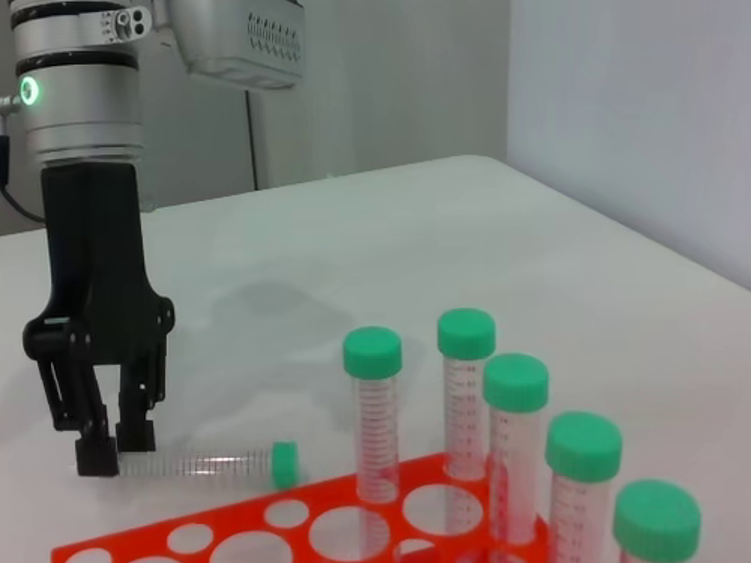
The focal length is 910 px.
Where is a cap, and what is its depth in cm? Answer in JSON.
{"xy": [583, 448], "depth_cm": 26.0}
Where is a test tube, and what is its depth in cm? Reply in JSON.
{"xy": [657, 527], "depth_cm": 23.1}
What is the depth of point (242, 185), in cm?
229.9
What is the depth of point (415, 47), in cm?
134.0
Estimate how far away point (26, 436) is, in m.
0.505
